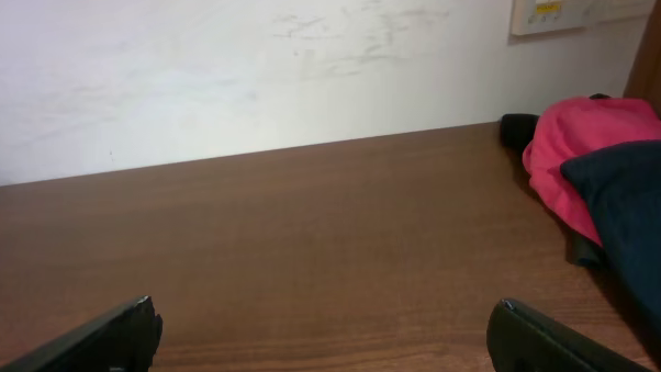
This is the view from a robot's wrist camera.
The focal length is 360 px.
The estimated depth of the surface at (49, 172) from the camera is 62.2 cm.
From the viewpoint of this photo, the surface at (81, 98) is 56.4 cm away.
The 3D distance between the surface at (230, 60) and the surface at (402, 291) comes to 43.7 cm.
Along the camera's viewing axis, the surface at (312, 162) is 56.7 cm out.
